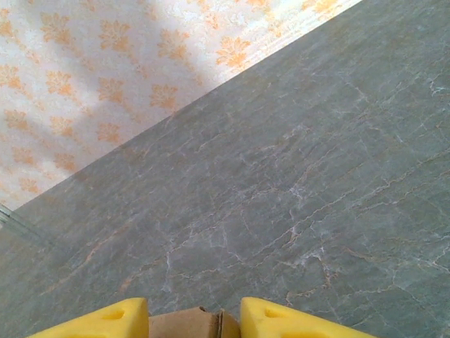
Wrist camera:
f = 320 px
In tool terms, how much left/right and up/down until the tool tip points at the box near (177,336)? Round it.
0 centimeters to the left; 1 centimeter down
